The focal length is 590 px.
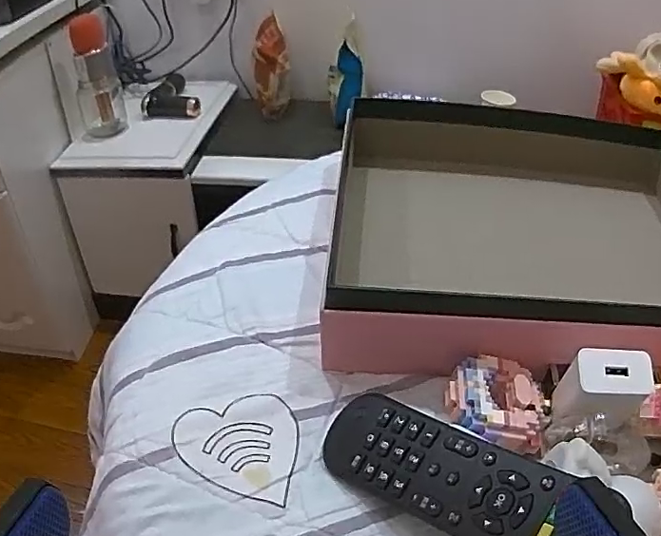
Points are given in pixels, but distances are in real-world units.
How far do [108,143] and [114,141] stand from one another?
0.49 inches

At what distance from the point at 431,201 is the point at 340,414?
216mm

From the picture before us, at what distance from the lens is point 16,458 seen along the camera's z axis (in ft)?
3.483

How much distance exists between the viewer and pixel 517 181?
47.5cm

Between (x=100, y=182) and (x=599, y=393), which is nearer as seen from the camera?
(x=599, y=393)

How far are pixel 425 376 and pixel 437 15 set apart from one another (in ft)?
3.547

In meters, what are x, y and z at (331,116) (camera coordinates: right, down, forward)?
(0.003, -0.335, 1.267)

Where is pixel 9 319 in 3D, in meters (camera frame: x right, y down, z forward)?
(-0.726, 0.107, 1.187)

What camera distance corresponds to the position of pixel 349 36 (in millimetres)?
1110

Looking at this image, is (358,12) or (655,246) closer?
(655,246)

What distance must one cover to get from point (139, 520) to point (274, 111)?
1.118 metres

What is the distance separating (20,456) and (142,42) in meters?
0.985

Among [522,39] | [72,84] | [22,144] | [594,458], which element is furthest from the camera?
[522,39]

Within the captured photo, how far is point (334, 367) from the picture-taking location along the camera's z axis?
32.3 centimetres

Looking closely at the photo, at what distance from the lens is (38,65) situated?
3.274 ft

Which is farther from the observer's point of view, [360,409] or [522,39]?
[522,39]

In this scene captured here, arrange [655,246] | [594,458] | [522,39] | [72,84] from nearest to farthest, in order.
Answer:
[594,458], [655,246], [72,84], [522,39]

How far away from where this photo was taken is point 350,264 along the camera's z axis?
0.385 m

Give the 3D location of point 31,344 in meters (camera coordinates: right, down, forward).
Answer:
(-0.696, 0.170, 1.235)

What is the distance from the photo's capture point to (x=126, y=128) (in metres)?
1.161

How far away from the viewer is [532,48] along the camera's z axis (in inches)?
47.29

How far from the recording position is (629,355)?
10.08 inches

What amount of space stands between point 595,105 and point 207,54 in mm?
919
